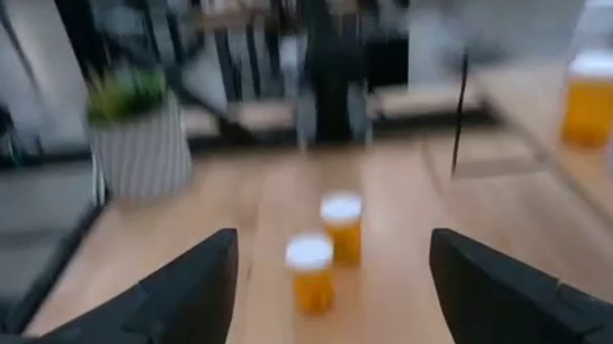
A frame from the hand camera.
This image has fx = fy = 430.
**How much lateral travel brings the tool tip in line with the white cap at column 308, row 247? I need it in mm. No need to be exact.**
left: 7

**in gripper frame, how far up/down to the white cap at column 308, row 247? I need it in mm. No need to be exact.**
down: 146

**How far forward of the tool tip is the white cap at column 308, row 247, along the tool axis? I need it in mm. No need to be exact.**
262

